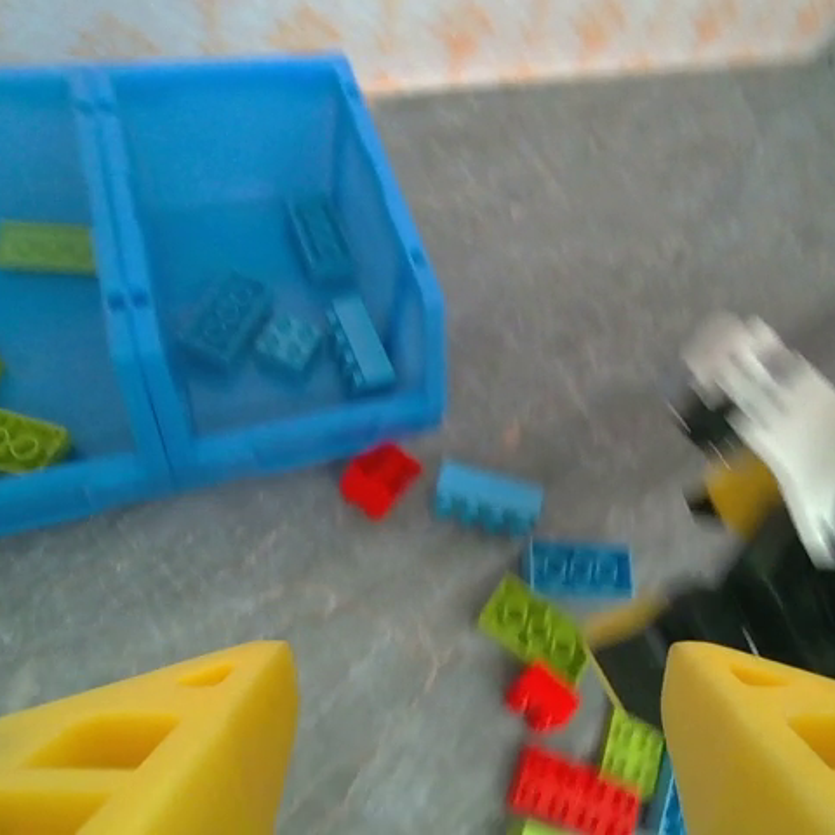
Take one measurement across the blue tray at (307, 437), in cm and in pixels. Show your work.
Actual size ≈ 25.2 cm
Edges: (170, 63), (186, 489)
Size in the image = √((186 − 170)² + (489 − 63)²) = 426 px
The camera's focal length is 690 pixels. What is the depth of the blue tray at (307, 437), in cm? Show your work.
Distance from the camera = focal length × actual size ÷ size in the image = 690 × 25.2 ÷ 426 = 40.8 cm
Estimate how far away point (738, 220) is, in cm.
61.6
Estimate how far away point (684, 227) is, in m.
0.60
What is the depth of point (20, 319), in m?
0.42
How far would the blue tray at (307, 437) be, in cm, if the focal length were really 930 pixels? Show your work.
Distance from the camera = focal length × actual size ÷ size in the image = 930 × 25.2 ÷ 426 = 55.0 cm
